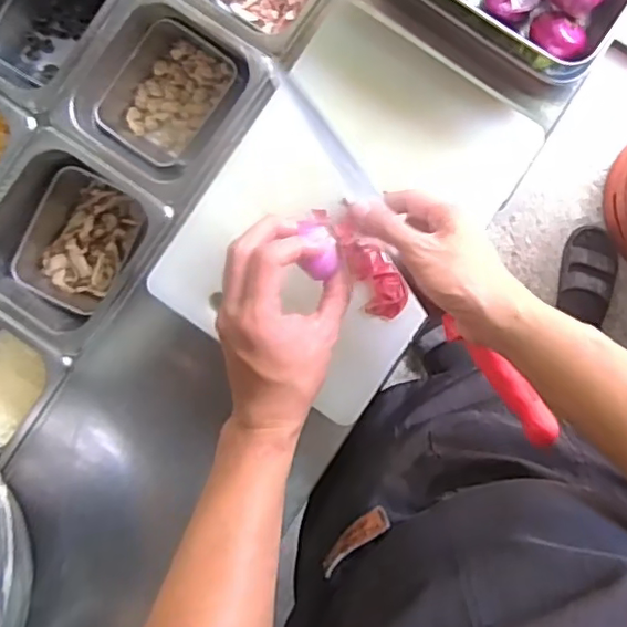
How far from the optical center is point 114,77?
2.268ft

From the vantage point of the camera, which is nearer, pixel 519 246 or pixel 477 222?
pixel 477 222

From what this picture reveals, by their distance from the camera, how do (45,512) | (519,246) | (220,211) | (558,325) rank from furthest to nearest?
(519,246) > (45,512) > (220,211) > (558,325)

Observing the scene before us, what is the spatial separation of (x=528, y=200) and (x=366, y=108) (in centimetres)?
85.0

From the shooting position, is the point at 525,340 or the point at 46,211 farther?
the point at 46,211

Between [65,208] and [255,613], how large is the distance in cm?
49.3

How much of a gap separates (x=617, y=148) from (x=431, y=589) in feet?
3.97

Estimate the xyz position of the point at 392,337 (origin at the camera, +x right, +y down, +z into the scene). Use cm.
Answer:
(7.9, 2.0, 63.8)

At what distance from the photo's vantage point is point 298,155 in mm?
642

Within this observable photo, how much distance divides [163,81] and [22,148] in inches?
6.19

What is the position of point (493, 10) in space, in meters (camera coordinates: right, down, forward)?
(0.157, -0.265, 0.520)

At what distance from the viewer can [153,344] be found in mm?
701

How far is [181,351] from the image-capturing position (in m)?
0.70

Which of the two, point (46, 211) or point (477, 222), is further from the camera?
point (46, 211)

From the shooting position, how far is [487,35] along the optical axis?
538 millimetres

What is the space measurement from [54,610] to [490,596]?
1.748 ft

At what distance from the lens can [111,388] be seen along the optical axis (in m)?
0.71

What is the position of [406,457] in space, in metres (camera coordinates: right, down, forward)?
(0.086, 0.122, 0.595)

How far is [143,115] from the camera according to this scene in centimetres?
74.3

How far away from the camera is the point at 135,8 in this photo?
64.2 cm

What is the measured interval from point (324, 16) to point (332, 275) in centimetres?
28.3

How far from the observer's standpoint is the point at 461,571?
0.37 meters

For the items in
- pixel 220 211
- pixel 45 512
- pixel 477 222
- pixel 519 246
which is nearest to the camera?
pixel 477 222
